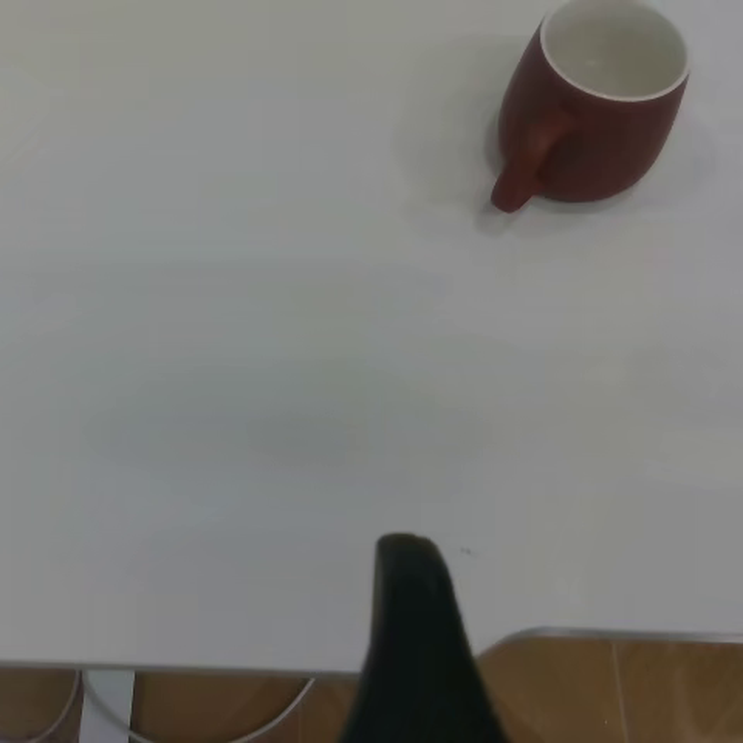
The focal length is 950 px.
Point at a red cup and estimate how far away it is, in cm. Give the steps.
Location: (596, 89)
Edge pixels: (512, 82), (662, 143)
Apparent size = √((662 - 512)² + (143 - 82)²) = 162 px
True size ≈ 8.9 cm
Depth = focal length × true size / apparent size = 950 × 8.9 / 162 = 52.2 cm
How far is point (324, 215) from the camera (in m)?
0.567
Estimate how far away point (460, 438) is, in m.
0.504
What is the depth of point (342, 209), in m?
0.569
